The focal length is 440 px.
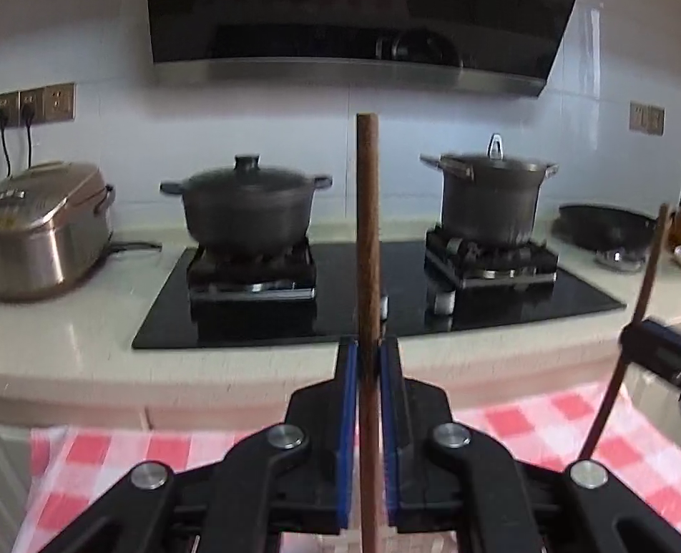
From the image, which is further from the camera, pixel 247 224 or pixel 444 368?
pixel 247 224

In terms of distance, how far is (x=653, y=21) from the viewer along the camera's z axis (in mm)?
988

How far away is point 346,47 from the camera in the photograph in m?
0.815

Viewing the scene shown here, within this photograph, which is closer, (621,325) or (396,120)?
(621,325)

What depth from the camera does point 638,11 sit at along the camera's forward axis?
97.4 centimetres

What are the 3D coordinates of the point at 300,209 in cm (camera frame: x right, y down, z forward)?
(-6.6, -10.9, 72.4)

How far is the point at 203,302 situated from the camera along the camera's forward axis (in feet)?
2.250

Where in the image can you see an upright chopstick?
(368, 229)

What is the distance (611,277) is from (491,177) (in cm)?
36.6

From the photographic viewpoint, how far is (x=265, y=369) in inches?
20.65

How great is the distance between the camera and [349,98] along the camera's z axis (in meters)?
0.977

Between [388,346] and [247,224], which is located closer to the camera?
[388,346]

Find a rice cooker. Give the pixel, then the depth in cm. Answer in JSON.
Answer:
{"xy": [41, 229], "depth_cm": 61.8}

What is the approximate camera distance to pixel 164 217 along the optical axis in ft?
3.303

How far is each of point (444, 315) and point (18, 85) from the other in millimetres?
1123

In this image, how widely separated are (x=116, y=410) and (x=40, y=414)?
13.1cm

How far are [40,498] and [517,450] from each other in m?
0.587

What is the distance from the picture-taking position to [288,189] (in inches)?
26.74

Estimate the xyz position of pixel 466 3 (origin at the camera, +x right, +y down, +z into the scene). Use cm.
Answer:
(25.2, -55.5, 75.3)
